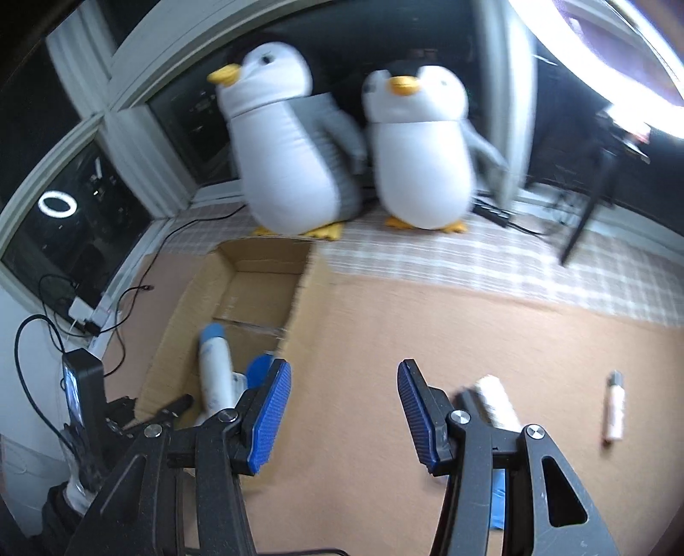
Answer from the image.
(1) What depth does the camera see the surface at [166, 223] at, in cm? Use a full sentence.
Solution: The distance from the camera to the surface at [166, 223] is 56.6 cm.
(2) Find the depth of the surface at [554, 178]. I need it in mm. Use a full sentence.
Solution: The distance between the lens and the surface at [554, 178] is 257 mm.
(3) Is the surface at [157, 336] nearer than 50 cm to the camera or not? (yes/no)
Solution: Yes.
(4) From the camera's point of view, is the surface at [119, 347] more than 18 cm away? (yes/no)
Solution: Yes.
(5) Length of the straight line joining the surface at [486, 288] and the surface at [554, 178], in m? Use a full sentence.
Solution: A string stretched from the surface at [486, 288] to the surface at [554, 178] would measure 0.212 m.
